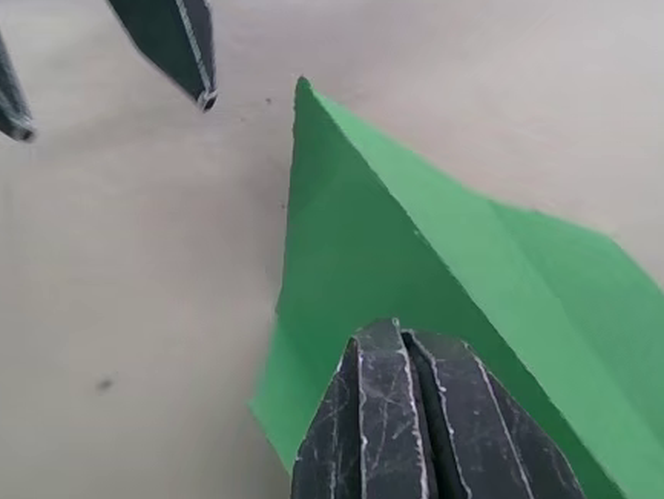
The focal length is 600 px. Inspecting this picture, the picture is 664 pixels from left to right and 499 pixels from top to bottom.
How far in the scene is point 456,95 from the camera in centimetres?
21.0

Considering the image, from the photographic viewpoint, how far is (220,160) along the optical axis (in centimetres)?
19.2

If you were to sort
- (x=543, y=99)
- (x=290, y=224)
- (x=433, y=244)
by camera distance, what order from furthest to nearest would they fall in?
(x=543, y=99)
(x=290, y=224)
(x=433, y=244)

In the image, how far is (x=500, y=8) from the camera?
23.6 cm

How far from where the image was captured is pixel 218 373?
156 mm

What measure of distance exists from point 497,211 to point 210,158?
0.091m

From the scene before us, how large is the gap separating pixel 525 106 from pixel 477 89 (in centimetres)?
1.8

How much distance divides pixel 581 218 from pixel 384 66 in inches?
3.43

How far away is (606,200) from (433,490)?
0.514ft

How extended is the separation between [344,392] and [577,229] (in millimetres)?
134

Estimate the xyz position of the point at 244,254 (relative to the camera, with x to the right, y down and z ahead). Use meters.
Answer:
(-0.025, 0.001, 0.175)

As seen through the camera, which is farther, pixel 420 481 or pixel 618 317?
pixel 618 317

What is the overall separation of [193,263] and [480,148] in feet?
0.325

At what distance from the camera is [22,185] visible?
186 millimetres

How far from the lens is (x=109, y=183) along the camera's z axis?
0.187m

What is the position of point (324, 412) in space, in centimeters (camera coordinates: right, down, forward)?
(-0.1, 2.0, 7.3)

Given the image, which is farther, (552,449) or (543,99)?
(543,99)

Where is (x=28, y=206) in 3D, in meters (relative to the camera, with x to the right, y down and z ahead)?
(-0.089, -0.013, 0.182)

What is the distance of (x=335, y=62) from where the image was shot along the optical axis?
0.712 ft

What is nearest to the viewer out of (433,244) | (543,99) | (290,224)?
(433,244)

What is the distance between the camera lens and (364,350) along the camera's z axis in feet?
0.256

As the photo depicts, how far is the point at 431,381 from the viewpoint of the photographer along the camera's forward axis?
0.072 metres
